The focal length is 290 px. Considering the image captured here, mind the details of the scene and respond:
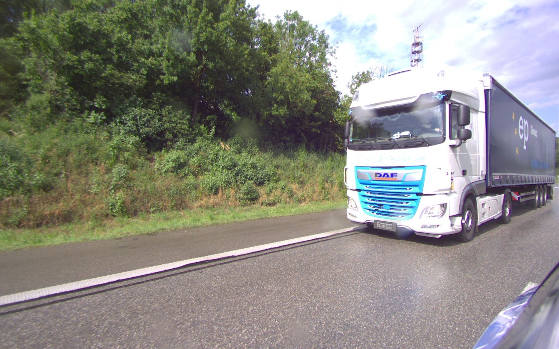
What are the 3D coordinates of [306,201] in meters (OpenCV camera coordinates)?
(1.65, 1.58, 15.46)

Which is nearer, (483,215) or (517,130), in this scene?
(483,215)

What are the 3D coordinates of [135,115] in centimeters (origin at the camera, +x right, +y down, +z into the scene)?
(-647, -247, 1334)

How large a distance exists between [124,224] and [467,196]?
31.5 ft

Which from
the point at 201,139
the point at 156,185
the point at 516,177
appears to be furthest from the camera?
the point at 201,139

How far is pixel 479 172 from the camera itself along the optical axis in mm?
6827

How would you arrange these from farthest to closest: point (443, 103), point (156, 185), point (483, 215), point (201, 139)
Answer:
point (201, 139), point (156, 185), point (483, 215), point (443, 103)

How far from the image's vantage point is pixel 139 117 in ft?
43.6

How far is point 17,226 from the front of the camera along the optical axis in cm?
795

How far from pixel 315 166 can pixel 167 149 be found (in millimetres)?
9423

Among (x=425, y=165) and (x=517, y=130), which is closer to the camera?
(x=425, y=165)

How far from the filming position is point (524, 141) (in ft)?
32.9

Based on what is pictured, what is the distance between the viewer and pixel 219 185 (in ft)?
42.2

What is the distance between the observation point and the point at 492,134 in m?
7.49

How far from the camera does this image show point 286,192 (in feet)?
49.2

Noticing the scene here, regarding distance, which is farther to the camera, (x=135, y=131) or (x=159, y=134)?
(x=159, y=134)

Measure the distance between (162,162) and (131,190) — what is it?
2626 millimetres

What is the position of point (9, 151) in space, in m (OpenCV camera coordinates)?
(-8.54, -0.62, 9.25)

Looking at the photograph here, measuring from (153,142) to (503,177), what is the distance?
13.6 metres

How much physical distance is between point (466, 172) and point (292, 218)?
4953 millimetres

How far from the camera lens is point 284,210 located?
11.4 m

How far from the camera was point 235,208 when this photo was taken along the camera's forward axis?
40.8 feet

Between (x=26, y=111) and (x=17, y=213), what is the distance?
572 cm
